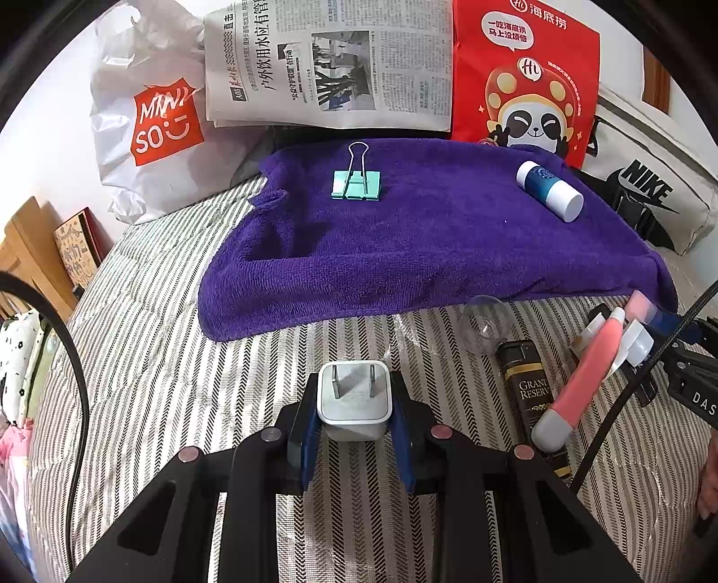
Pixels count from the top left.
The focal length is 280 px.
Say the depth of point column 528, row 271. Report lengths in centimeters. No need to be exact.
about 13 cm
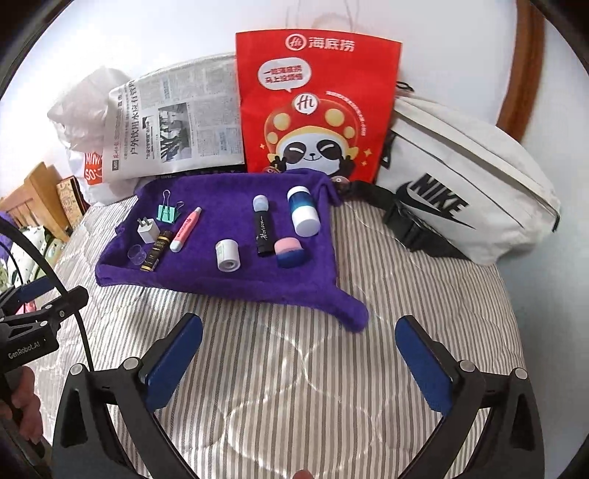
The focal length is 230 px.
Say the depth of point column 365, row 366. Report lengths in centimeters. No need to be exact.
about 21 cm
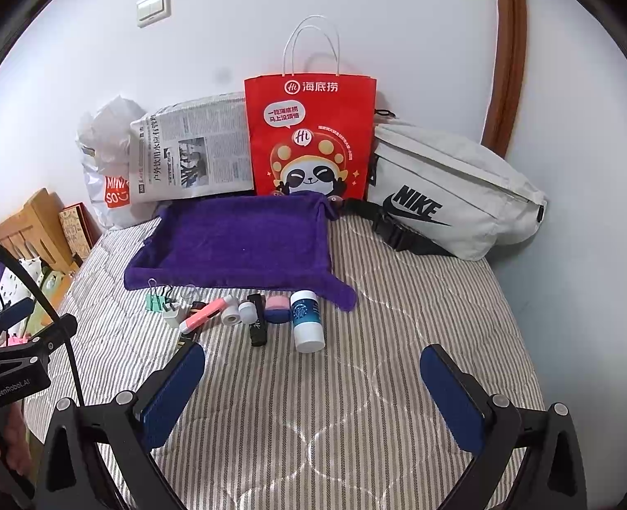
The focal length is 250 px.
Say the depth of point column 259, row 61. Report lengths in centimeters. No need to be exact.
about 41 cm
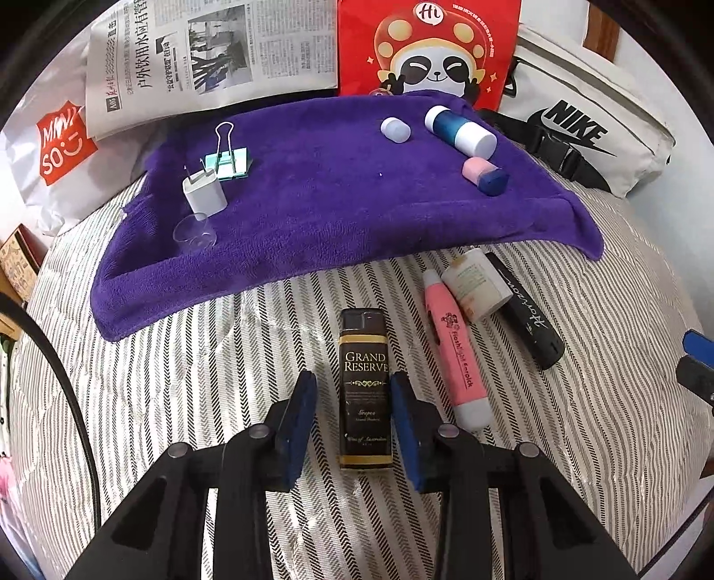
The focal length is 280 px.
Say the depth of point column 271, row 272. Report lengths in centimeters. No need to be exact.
about 14 cm
